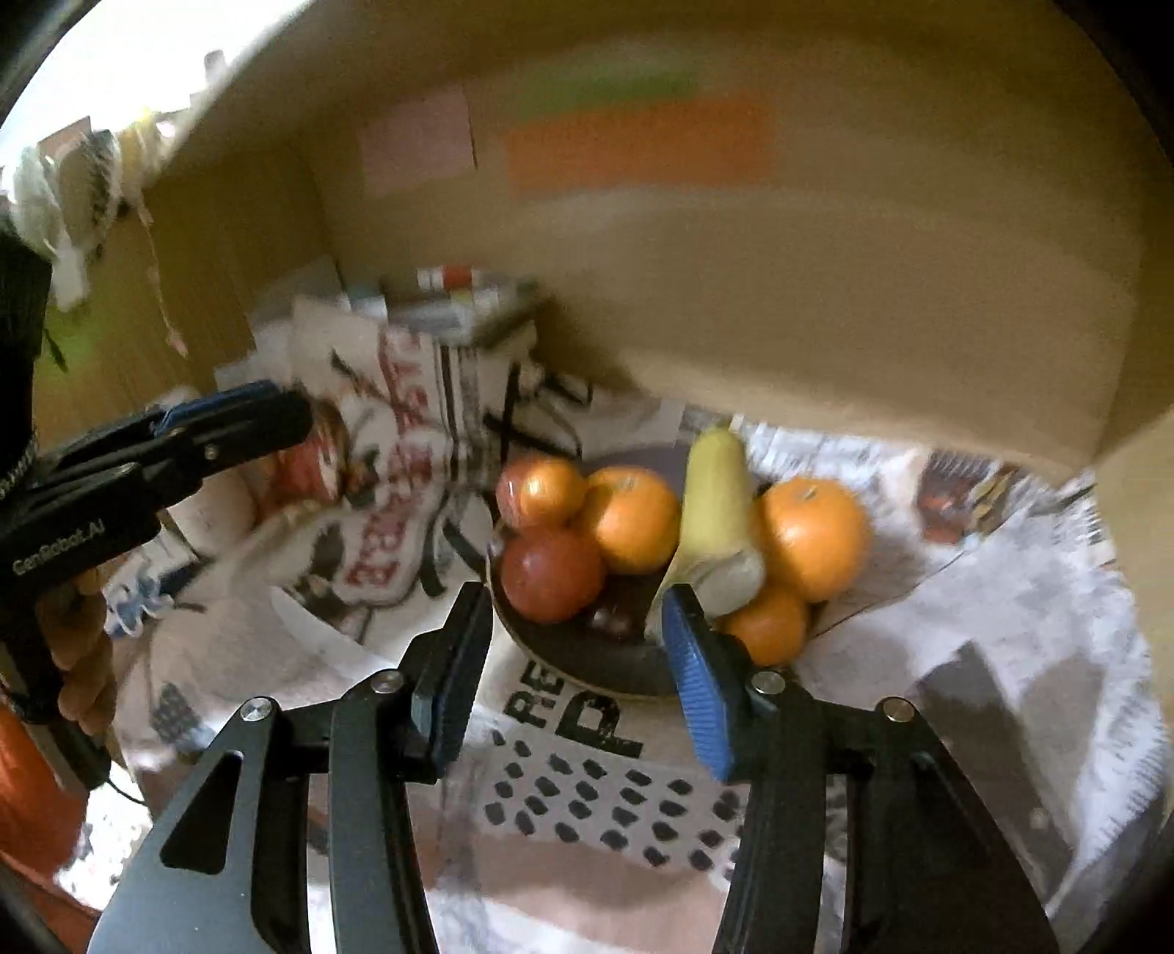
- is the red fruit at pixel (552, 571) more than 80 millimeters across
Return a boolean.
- false
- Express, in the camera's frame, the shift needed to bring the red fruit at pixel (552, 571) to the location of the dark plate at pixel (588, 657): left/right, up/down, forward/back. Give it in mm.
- 17 millimeters right, 41 millimeters down and 3 millimeters back
